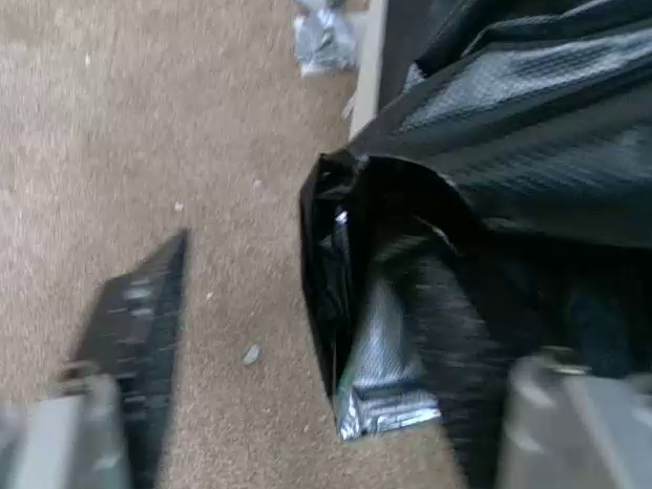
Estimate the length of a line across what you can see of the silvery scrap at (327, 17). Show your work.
Actual span ≈ 5.2 cm
Edges: (294, 21), (346, 15)
Span in the image = sqrt((346 - 294)^2 + (21 - 15)^2) = 52 px
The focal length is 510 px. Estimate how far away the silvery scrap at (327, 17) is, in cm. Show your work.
Depth = focal length * actual span / span in the image = 510 * 5.2 / 52 = 51.0 cm
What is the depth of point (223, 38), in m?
0.50
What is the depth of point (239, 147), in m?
0.46
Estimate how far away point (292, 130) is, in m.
0.46
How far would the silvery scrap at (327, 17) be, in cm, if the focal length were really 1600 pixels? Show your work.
Depth = focal length * actual span / span in the image = 1600 * 5.2 / 52 = 160.0 cm
